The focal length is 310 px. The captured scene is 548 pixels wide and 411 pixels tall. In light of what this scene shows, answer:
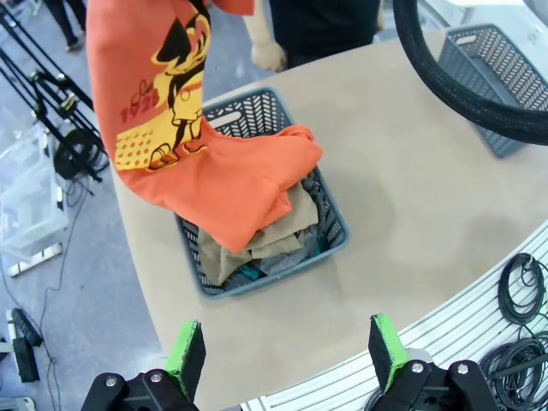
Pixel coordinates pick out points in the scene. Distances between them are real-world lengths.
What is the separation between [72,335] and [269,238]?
5.108 ft

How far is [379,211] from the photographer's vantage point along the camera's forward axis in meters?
0.556

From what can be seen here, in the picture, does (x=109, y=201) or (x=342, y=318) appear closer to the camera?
(x=342, y=318)

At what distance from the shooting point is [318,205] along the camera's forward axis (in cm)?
47.9

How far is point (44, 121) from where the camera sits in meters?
1.007

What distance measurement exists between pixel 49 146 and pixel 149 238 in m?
1.673

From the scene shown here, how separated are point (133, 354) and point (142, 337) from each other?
0.342 feet

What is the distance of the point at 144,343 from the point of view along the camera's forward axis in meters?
1.319

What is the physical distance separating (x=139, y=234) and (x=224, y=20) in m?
2.018

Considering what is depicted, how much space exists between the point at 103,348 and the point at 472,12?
2.227 m

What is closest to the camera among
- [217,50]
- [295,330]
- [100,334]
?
[295,330]

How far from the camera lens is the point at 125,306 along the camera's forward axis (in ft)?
4.509

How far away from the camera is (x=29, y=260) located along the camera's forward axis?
1397 millimetres

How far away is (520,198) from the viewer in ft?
1.793

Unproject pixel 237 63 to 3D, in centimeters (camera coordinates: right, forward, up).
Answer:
(-25.6, 176.9, 97.7)

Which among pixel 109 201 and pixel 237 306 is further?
pixel 109 201

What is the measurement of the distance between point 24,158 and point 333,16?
6.971 ft

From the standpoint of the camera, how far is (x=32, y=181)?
1471 millimetres

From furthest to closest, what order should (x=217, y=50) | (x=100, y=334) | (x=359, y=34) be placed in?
1. (x=217, y=50)
2. (x=100, y=334)
3. (x=359, y=34)

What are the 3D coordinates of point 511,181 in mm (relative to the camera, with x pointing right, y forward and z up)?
(529, 559, 85)

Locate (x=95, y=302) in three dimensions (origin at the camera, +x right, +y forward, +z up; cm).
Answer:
(-95.5, 138.4, -43.6)

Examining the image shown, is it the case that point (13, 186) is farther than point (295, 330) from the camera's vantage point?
Yes

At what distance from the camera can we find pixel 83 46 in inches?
78.06
